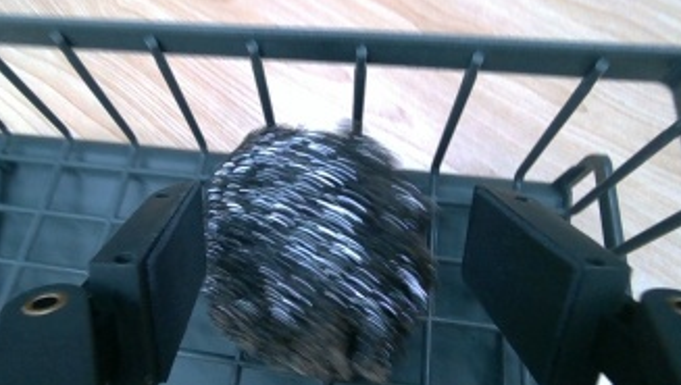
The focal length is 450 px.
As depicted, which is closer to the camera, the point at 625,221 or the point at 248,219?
the point at 248,219

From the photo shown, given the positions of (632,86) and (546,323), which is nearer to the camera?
(546,323)

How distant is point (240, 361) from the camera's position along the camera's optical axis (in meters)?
0.15

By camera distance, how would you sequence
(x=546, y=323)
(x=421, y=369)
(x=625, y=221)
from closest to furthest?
(x=546, y=323)
(x=421, y=369)
(x=625, y=221)

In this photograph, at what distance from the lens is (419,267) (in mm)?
109

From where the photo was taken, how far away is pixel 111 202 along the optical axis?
0.534ft

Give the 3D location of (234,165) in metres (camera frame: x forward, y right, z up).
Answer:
(0.117, -0.028, 0.007)

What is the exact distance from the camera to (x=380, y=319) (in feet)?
0.34

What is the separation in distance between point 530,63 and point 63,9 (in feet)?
0.87

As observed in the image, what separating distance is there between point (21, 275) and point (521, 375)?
0.579 feet

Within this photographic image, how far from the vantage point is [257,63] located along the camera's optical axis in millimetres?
117

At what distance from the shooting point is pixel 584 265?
7.0 centimetres

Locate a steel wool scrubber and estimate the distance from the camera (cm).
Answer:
(317,252), 10.6 cm

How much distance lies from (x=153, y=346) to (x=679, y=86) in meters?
0.12

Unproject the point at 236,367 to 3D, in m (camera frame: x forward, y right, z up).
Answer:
(0.151, -0.036, -0.060)

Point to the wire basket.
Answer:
(525, 55)

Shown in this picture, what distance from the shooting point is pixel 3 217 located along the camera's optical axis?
16.2 centimetres

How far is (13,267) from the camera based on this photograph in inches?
6.13

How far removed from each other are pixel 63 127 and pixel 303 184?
10.5cm
